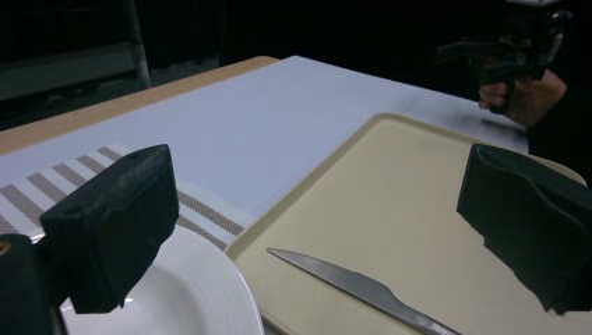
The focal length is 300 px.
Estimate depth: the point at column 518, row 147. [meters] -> 0.449
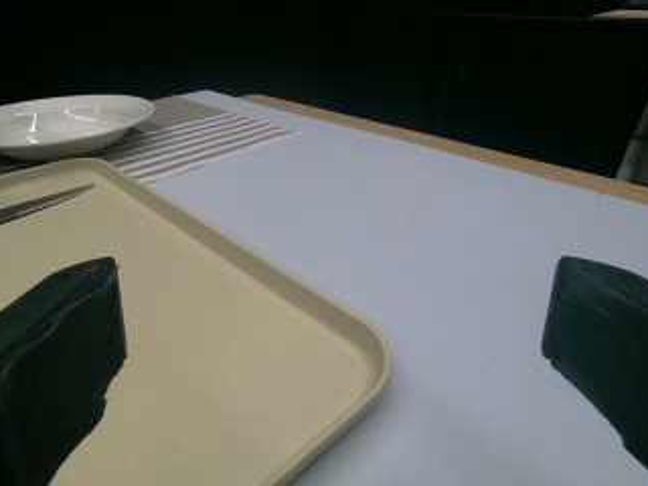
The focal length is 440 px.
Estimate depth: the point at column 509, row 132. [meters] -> 1.435
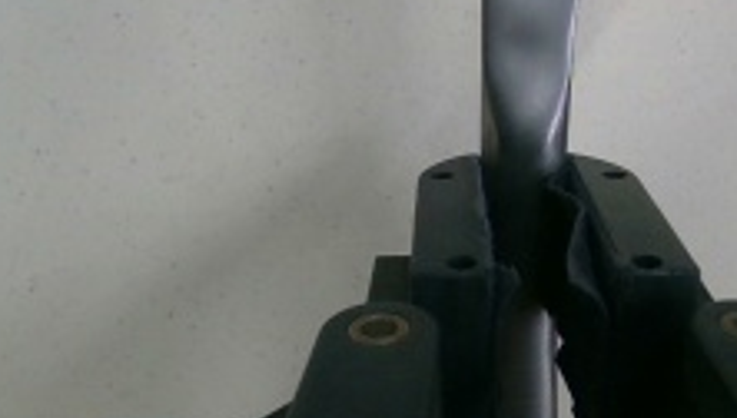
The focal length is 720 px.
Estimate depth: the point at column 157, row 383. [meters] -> 0.114
